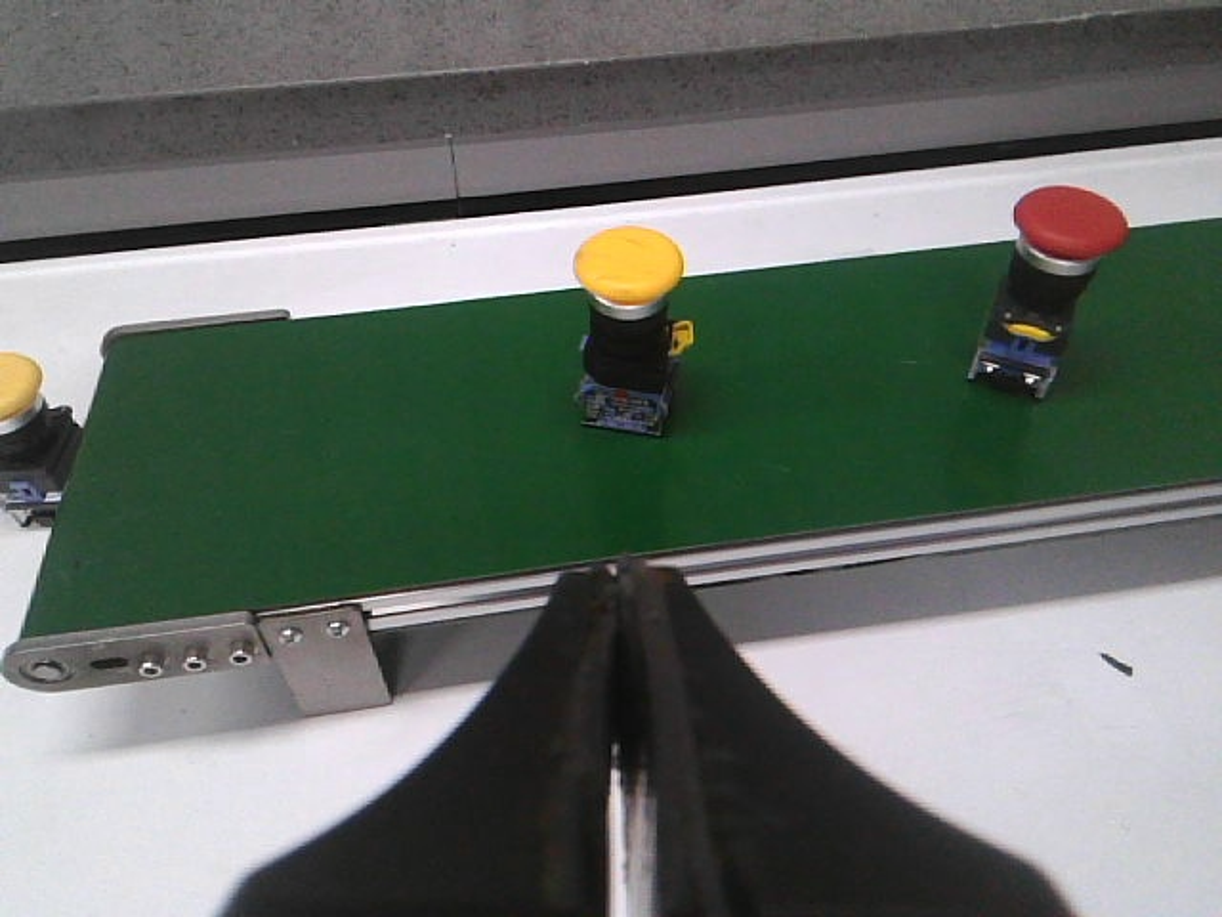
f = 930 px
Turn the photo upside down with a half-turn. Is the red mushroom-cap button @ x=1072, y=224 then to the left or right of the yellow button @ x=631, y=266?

Left.

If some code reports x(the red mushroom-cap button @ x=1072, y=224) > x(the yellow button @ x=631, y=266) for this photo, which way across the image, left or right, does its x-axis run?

Right.

